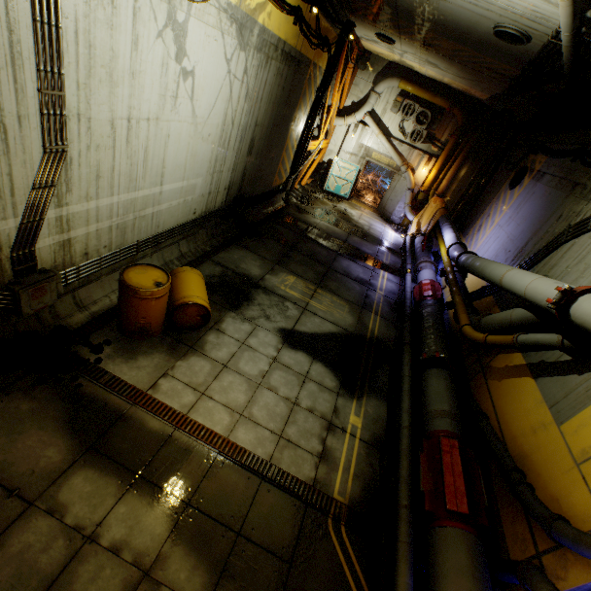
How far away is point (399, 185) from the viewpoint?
60.8ft

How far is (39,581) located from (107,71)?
19.6ft

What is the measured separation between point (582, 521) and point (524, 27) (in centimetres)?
872

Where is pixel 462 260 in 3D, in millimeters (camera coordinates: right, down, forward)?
(4656, -966, 8608)

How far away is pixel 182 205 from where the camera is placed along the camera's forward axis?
293 inches

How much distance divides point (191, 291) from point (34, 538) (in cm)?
392

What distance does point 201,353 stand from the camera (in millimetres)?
6023

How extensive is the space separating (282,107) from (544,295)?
9.11 metres

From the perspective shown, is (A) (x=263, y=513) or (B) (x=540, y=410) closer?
(A) (x=263, y=513)

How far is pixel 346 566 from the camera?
408 centimetres

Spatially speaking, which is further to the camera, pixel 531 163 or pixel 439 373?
pixel 531 163

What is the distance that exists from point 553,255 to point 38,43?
947 centimetres

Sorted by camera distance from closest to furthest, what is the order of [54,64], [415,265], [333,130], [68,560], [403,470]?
[68,560], [54,64], [403,470], [415,265], [333,130]

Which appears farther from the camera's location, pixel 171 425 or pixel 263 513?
pixel 171 425

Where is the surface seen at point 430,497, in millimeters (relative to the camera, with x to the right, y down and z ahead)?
(2055, 3073, 4701)

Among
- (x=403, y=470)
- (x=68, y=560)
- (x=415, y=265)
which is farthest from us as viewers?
(x=415, y=265)

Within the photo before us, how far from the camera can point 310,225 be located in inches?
538

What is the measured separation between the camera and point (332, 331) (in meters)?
8.05

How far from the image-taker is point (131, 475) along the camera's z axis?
4.06 meters

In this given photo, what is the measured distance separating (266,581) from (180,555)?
3.50 ft

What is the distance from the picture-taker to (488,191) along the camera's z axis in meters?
13.2

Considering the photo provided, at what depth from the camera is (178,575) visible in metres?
3.47

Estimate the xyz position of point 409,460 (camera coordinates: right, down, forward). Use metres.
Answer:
(1.99, 2.86, 5.36)
